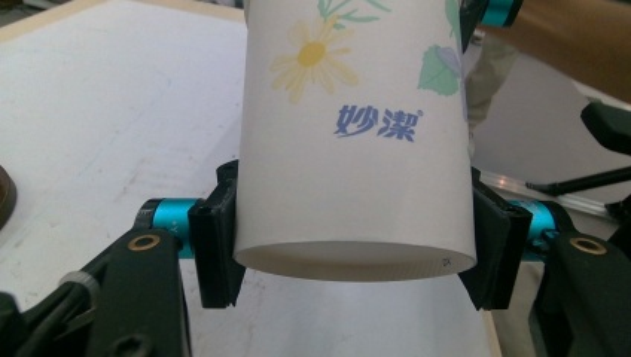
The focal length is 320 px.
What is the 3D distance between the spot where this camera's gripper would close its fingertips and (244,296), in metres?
0.115

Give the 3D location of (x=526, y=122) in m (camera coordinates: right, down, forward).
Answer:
(0.951, -0.252, 1.451)

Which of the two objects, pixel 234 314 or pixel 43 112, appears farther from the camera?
pixel 43 112

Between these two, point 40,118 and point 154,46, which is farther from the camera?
point 154,46

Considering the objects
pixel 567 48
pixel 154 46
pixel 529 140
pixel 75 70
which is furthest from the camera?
pixel 529 140

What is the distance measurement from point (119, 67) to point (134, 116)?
102mm

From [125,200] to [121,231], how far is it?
1.10 inches

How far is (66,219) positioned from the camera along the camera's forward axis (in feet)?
0.698

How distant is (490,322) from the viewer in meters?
0.204

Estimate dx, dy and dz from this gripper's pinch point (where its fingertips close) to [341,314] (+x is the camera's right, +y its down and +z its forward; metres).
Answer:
(0.006, 0.075, 0.081)

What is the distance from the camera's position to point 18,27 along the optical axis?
39.8cm

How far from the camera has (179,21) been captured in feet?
1.558

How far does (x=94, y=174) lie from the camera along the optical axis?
0.799ft

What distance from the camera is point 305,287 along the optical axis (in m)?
0.203

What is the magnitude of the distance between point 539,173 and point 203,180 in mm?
1465

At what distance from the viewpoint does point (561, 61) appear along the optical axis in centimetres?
27.5

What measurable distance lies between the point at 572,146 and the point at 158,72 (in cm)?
159.9

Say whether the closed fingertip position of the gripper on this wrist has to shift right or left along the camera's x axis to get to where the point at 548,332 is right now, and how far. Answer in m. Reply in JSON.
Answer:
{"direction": "right", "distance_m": 0.040}

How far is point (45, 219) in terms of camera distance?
210 mm

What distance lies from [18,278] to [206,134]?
165mm

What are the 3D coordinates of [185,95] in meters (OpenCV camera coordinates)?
(-0.137, -0.087, 0.337)

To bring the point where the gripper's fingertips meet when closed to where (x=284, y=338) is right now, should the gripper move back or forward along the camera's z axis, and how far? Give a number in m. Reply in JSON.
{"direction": "forward", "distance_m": 0.066}

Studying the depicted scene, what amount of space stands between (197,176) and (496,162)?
142.0 cm

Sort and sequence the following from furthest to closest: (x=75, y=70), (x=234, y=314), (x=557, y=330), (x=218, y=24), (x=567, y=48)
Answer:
(x=218, y=24) > (x=75, y=70) > (x=567, y=48) > (x=234, y=314) > (x=557, y=330)

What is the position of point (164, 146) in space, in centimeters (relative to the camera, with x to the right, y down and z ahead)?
(-13.0, -2.7, 27.7)

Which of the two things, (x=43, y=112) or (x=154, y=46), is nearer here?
(x=43, y=112)

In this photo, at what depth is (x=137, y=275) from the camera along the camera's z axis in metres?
0.059
